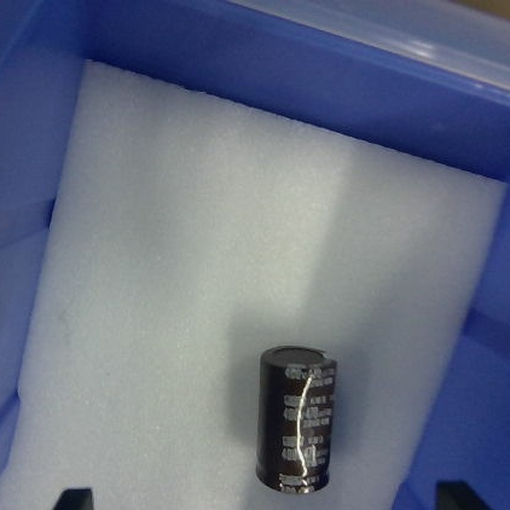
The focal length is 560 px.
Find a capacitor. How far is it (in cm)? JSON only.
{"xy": [297, 377], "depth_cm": 23.1}
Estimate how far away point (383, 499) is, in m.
0.282
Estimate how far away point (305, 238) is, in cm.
25.2
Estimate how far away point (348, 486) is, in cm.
27.9
